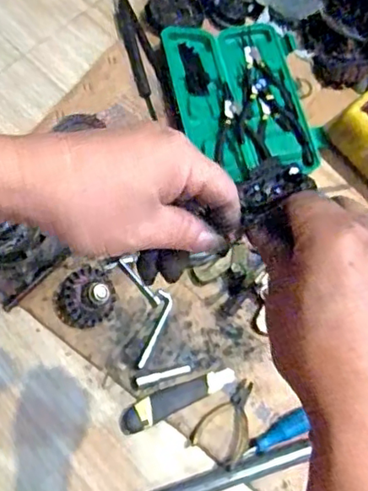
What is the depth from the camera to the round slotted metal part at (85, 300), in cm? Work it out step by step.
Edges: (84, 265), (84, 329)
True size parallel to the image plane: about 9.2 cm
Size in the image = 329 - 265 = 64 px
Focal length: about 560 px
Distance = focal length * true size / size in the image = 560 * 9.2 / 64 = 80.5 cm
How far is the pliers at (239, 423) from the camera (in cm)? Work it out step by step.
Edges: (240, 380), (197, 443)
True size parallel to the image plane: about 10.4 cm
Size in the image = sqrt((240 - 197)^2 + (443 - 380)^2) = 76 px
Distance = focal length * true size / size in the image = 560 * 10.4 / 76 = 76.6 cm
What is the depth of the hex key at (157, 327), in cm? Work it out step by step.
Edges: (165, 291), (143, 368)
True size parallel to the image plane: about 11.7 cm
Size in the image = sqrt((165 - 143)^2 + (368 - 291)^2) = 80 px
Distance = focal length * true size / size in the image = 560 * 11.7 / 80 = 81.9 cm
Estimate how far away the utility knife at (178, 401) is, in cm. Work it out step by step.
Edges: (120, 426), (231, 368)
True size parallel to the image plane: about 17.3 cm
Size in the image = sqrt((231 - 120)^2 + (426 - 368)^2) = 125 px
Distance = focal length * true size / size in the image = 560 * 17.3 / 125 = 77.5 cm
